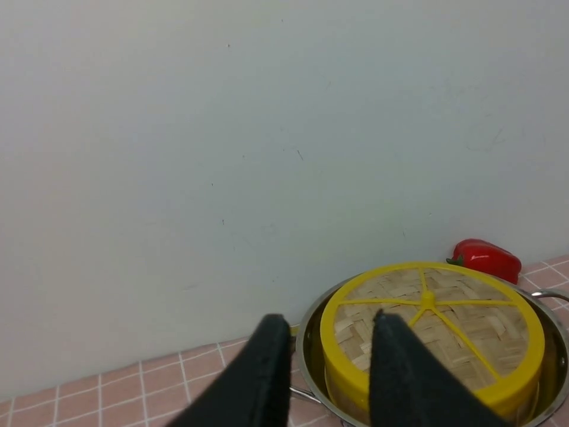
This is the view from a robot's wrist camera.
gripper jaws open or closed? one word open
What's the depth to the lid near (460,327)? around 51.4 centimeters
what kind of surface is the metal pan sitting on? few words tiled countertop
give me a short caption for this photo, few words yellow-rimmed round piece in metal pan
what is distance of the spot at pixel (228,114) to the camera around 57.1 centimeters
I'd like to know the distance between the spot at pixel (6,312) and the lid near (460,327). around 48.1 centimeters
